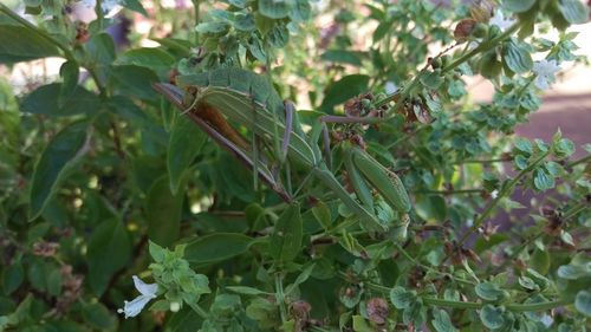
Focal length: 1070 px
[INFO] depth reading for the green leaf near [56, 164]: 332 mm
[INFO] depth reading for the thin green stem near [468, 304]: 254 mm
[INFO] depth reading for the white flower near [141, 299]: 262 mm
[INFO] depth reading for the point at [2, 193]: 371 mm
[INFO] depth reading for the point at [109, 105]: 348 mm
